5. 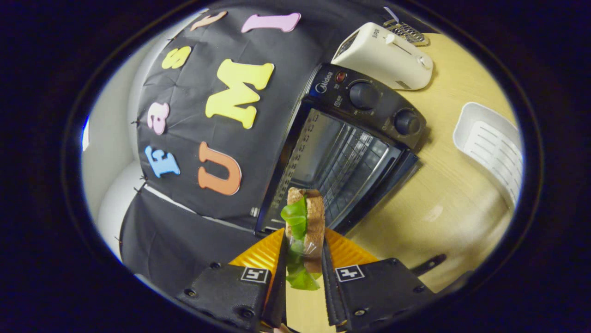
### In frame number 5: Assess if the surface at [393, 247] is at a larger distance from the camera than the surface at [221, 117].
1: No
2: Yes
1

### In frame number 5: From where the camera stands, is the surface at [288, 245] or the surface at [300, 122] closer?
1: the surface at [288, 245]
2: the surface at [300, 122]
1

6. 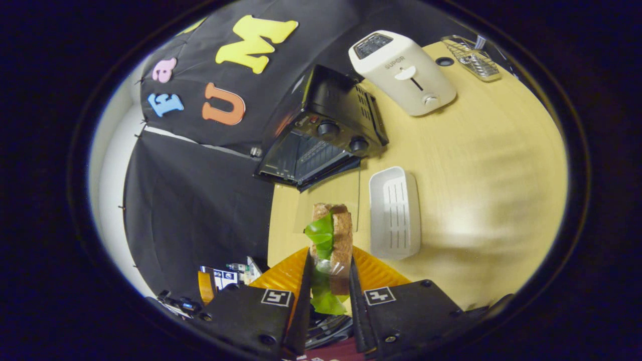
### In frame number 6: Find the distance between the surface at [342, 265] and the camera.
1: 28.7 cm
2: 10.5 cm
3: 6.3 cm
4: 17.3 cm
2

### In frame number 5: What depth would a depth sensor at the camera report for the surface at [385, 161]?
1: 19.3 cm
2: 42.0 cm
1

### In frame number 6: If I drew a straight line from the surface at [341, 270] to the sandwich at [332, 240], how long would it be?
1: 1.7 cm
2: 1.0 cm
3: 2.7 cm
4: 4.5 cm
3

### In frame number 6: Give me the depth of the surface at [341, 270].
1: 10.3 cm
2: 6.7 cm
1

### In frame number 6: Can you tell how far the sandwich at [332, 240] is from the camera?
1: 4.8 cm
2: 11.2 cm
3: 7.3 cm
2

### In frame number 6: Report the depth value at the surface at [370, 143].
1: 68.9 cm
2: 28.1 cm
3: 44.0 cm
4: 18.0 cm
2

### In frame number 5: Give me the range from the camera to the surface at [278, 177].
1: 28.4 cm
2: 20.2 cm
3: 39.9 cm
2

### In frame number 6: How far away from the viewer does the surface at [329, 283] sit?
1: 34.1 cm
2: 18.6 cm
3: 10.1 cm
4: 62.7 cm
3

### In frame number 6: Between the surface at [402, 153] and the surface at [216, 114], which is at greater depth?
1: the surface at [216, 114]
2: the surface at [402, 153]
1

